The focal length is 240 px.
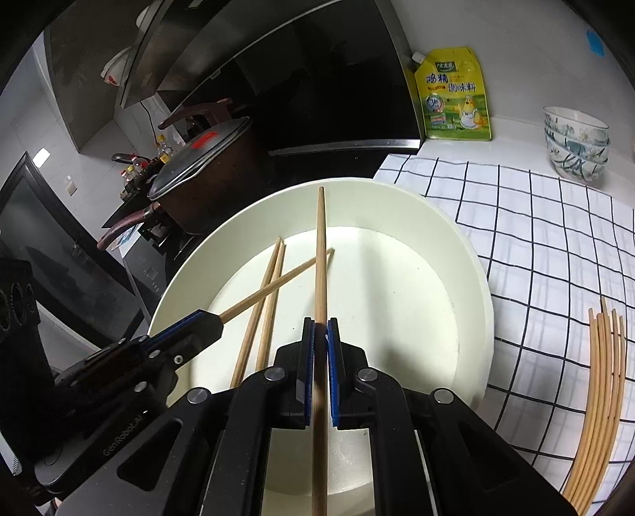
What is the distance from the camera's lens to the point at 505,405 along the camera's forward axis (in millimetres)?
120

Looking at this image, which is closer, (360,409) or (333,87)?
(360,409)

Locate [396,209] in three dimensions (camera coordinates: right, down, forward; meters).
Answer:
(0.066, -0.052, 0.196)

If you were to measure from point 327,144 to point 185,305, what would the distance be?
0.431m

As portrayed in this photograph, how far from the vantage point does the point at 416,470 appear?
1.55 inches

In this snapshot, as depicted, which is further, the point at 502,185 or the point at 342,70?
the point at 342,70

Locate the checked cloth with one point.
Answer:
(536, 238)

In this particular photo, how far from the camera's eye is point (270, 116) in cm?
49.5

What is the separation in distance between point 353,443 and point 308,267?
16.7 centimetres

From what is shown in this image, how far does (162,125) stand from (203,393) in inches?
13.84

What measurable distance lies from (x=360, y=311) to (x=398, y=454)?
15.0cm

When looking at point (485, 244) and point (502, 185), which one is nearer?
point (485, 244)

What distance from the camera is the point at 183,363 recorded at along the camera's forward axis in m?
0.112

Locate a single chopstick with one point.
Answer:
(279,282)

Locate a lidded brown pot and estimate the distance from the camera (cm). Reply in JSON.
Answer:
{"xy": [199, 175], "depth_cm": 24.6}

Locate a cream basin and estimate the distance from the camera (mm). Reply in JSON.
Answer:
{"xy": [472, 278], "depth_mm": 121}

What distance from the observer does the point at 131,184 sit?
2.873 ft

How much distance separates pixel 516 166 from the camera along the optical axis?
22.4 centimetres

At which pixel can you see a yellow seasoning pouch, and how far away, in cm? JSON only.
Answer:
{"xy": [455, 95], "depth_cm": 28.8}

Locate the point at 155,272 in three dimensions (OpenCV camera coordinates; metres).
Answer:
(-0.383, 0.003, 0.481)

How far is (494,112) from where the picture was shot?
27.5 cm

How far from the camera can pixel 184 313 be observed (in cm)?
24.4
